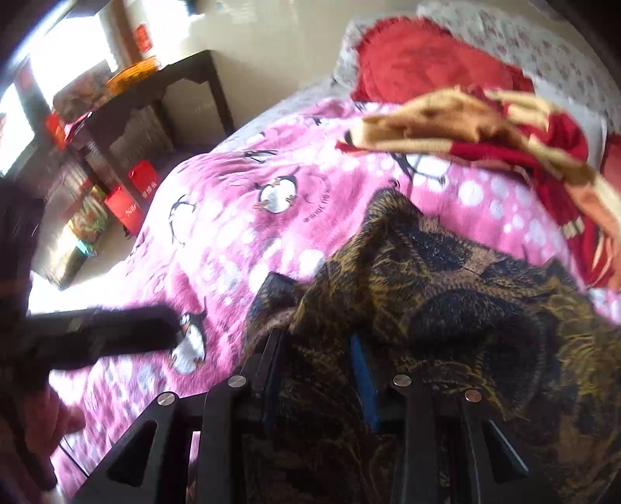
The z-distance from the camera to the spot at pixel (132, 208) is 104 centimeters.
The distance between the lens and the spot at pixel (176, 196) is 22 centimeters.
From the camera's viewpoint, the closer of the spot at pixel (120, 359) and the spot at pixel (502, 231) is the spot at pixel (502, 231).
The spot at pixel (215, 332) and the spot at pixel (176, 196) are 17 centimeters apart.
